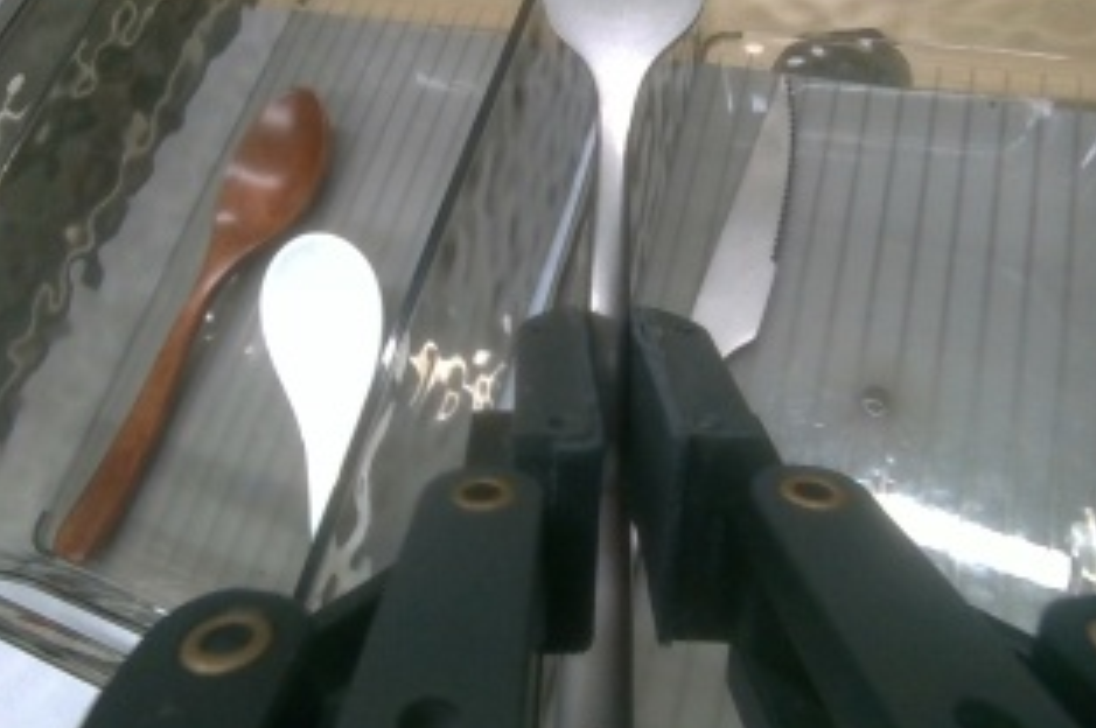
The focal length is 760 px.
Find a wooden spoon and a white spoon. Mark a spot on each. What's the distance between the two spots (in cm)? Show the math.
Wooden spoon: pixel (274, 173), depth ≈ 27.1 cm
White spoon: pixel (320, 285), depth ≈ 25.0 cm
Offset in the image plane ≈ 4.7 cm
Depth offset = 27.1 - 25.0 = 2.1 cm
Straight-line distance = sqrt(offset in the image plane^2 + depth offset^2) = sqrt(4.7^2 + 2.1^2) = 5.1 cm
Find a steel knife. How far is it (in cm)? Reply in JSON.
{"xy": [733, 299], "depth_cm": 23.6}
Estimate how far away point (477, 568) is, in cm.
6.2
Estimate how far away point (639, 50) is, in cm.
14.6
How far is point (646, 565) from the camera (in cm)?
8.5
